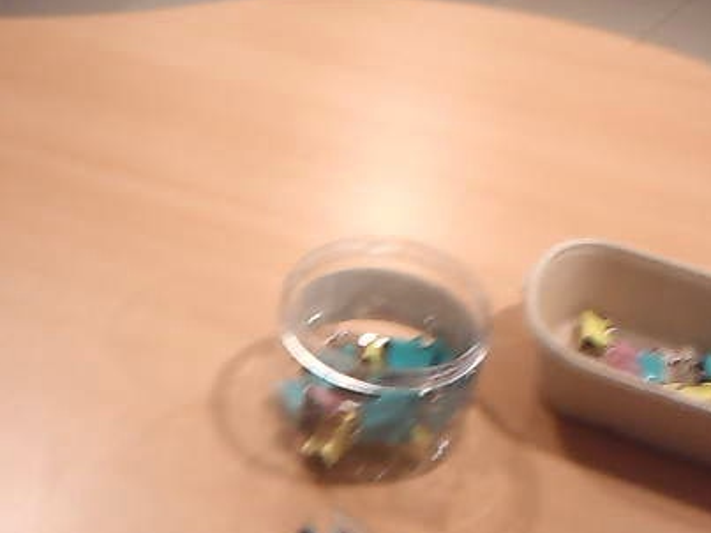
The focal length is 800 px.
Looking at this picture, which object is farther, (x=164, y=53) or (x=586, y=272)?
(x=164, y=53)

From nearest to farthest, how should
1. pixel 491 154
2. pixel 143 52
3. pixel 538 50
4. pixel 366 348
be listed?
pixel 366 348
pixel 491 154
pixel 143 52
pixel 538 50

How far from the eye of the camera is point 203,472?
35.9 cm

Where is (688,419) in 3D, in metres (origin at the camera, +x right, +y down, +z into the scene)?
(0.152, 0.070, 0.362)

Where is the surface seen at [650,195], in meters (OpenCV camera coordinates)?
(0.225, -0.055, 0.602)

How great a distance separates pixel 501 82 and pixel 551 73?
0.064 metres

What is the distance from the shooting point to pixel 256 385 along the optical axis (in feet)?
1.322

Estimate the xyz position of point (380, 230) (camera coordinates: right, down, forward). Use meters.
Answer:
(0.016, -0.024, 0.527)

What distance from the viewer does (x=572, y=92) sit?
0.745 m

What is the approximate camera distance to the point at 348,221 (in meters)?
0.530

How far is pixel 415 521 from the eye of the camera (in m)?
0.349

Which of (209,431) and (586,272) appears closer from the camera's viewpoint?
(209,431)

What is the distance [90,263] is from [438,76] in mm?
395

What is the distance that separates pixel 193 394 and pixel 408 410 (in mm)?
110

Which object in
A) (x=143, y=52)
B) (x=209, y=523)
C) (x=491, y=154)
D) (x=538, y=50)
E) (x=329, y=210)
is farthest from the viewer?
(x=538, y=50)

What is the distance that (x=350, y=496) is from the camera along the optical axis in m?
0.355

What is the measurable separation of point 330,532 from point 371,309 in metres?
0.128

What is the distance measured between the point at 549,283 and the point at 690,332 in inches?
3.48

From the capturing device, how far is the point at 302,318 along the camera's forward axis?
0.416 metres

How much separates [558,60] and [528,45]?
45 millimetres

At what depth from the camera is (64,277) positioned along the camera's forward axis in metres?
0.456

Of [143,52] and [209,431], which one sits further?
[143,52]

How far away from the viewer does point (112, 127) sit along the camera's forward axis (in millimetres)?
596
